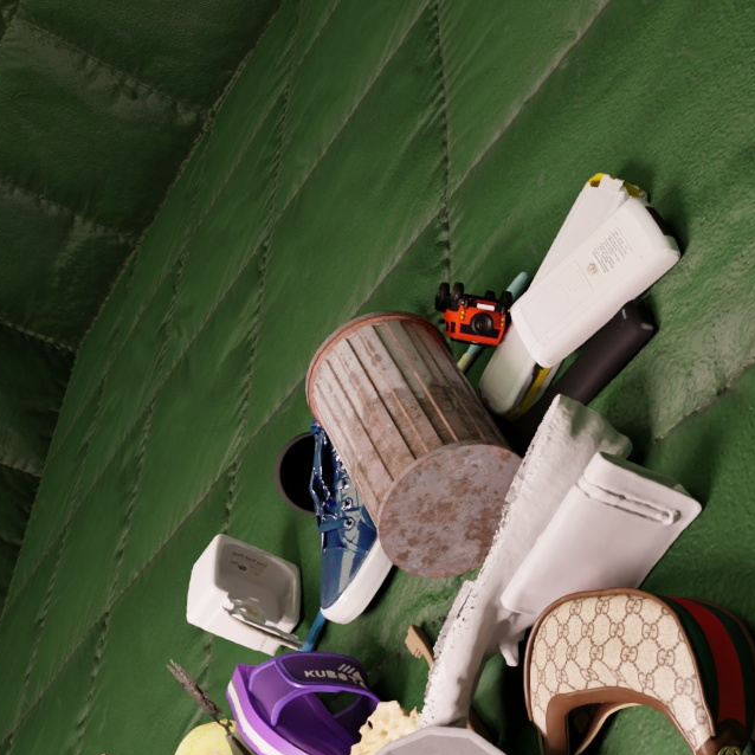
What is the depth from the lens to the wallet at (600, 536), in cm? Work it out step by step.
Edges: (640, 467), (532, 620)
True size parallel to the image plane: about 11.5 cm
Size in the image = sqrt((640 - 532)^2 + (620 - 467)^2) = 187 px
Focal length: about 1090 px
Depth = focal length * true size / size in the image = 1090 * 11.5 / 187 = 67.0 cm
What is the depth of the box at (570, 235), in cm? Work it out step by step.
Edges: (614, 175), (490, 408)
True size parallel to the image plane: about 21.1 cm
Size in the image = sqrt((614 - 490)^2 + (408 - 175)^2) = 264 px
Depth = focal length * true size / size in the image = 1090 * 21.1 / 264 = 87.1 cm
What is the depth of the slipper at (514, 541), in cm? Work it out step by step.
Edges: (601, 416), (419, 725)
True size parallel to the image plane: about 23.9 cm
Size in the image = sqrt((601 - 419)^2 + (725 - 416)^2) = 359 px
Depth = focal length * true size / size in the image = 1090 * 23.9 / 359 = 72.6 cm
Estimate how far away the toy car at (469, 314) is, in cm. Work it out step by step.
Edges: (435, 307), (510, 320)
True size parallel to the image plane: about 6.5 cm
Size in the image = sqrt((510 - 435)^2 + (320 - 307)^2) = 76 px
Depth = focal length * true size / size in the image = 1090 * 6.5 / 76 = 93.2 cm
